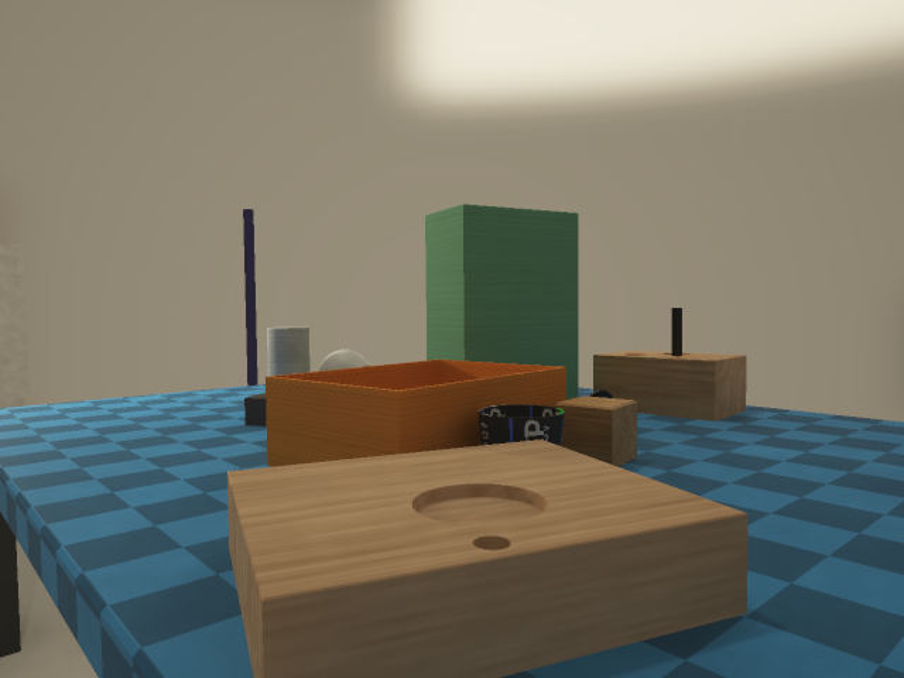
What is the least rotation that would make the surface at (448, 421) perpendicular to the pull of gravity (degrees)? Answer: Approximately 90 degrees
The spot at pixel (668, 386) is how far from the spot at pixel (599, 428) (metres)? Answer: Approximately 0.22 m
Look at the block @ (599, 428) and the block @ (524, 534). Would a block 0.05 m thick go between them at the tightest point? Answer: Yep
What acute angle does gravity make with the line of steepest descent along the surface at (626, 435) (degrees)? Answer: Approximately 0 degrees
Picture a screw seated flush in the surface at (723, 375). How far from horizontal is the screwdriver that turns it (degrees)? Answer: Approximately 0 degrees
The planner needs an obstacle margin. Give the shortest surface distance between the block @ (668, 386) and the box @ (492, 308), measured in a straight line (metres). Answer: Approximately 0.04 m
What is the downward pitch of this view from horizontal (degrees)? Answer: Approximately 3 degrees
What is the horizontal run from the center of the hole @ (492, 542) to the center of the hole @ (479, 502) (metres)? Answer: Approximately 0.04 m
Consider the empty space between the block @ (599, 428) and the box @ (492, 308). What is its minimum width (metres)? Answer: Approximately 0.12 m
